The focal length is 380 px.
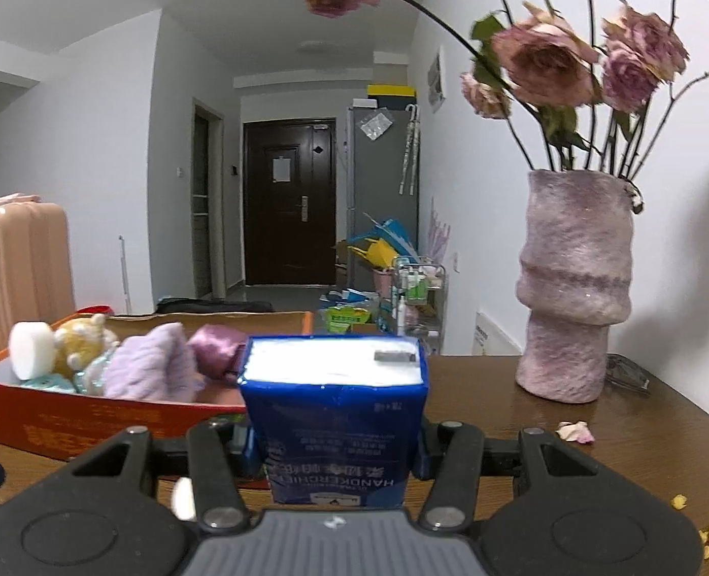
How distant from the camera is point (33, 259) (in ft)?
1.266

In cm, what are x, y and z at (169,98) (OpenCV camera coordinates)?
(-147.5, -158.9, 254.5)

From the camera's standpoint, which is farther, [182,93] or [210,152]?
[210,152]

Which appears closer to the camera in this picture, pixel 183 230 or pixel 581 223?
pixel 581 223

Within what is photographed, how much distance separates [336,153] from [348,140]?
1.789 metres

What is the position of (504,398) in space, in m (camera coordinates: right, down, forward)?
(0.161, 0.115, 0.370)

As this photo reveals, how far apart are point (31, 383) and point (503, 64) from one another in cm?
49.9

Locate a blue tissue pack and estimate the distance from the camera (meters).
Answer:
(335, 408), 0.091 meters

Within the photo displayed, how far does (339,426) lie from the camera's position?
0.311ft

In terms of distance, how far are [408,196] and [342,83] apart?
2.357 metres

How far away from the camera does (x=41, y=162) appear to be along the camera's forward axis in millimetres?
2285

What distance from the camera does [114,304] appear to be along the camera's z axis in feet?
8.365

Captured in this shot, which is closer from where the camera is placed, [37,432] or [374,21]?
[37,432]

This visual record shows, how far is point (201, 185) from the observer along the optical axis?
11.768 feet

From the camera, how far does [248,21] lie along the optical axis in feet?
8.617

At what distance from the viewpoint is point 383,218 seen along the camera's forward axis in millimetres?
2885

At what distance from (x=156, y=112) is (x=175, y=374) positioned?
290.9 centimetres

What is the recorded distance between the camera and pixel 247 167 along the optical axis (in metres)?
4.489
